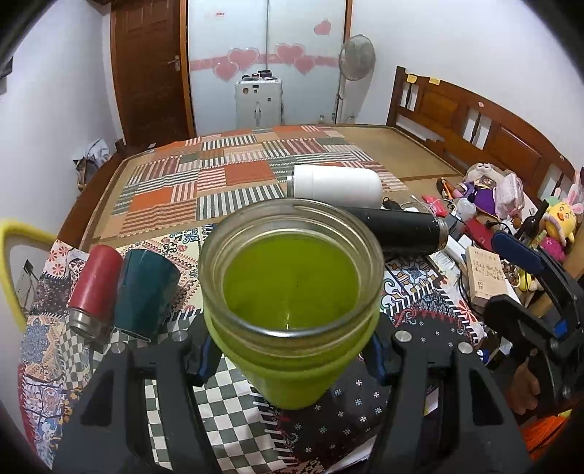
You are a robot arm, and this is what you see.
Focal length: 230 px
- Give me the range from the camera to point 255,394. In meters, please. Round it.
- approximately 0.17m
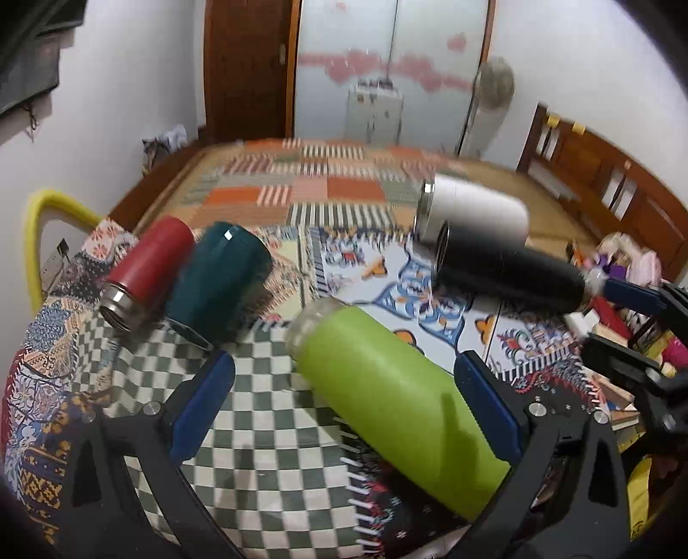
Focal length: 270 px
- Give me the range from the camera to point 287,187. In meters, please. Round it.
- approximately 0.78m
